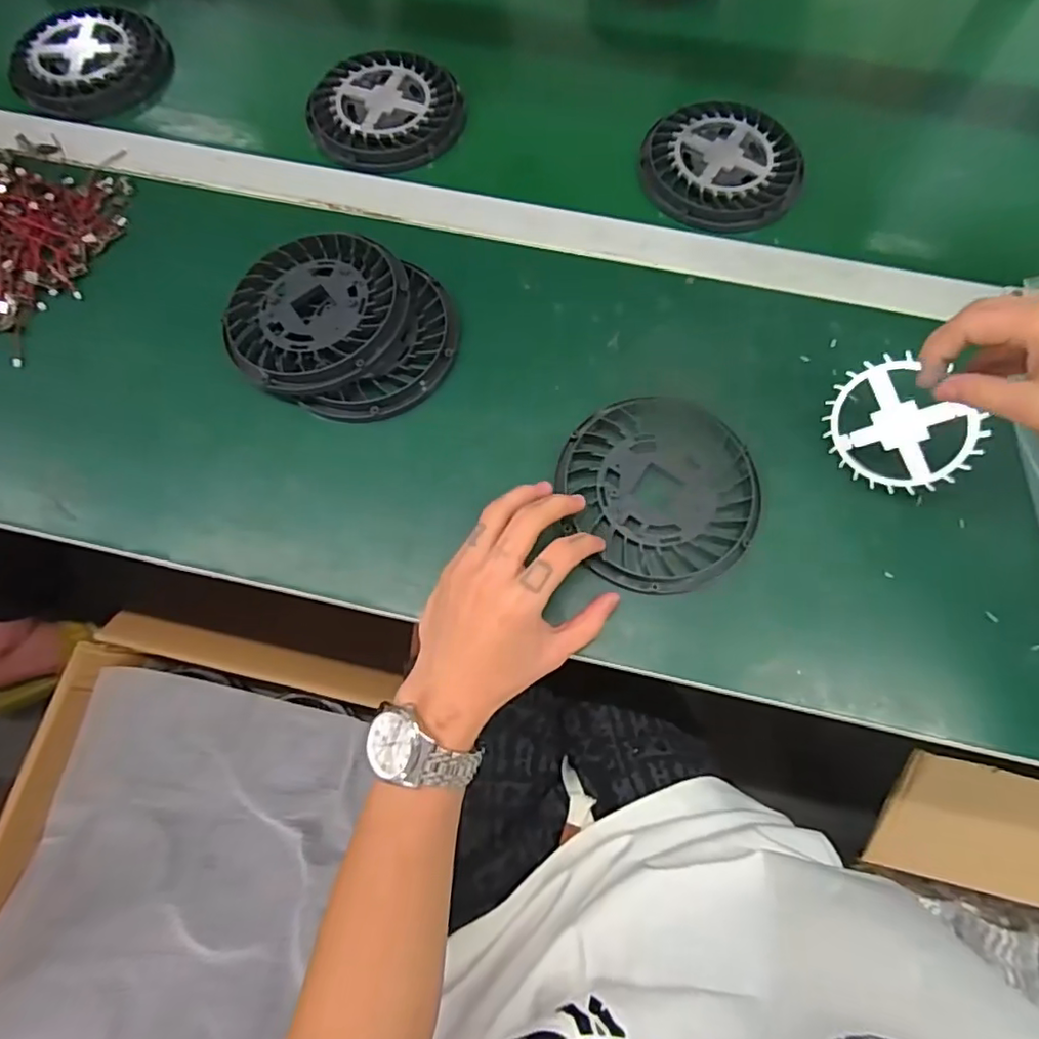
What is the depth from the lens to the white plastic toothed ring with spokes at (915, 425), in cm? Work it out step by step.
Edge pixels: (847, 373), (967, 470)
Real size parallel to the image plane ~ 9.8 cm
Size in the image = sqrt((967 - 847)**2 + (470 - 373)**2) = 154 px
Focal length ~ 600 px
Depth = focal length * real size / size in the image = 600 * 9.8 / 154 = 38.2 cm
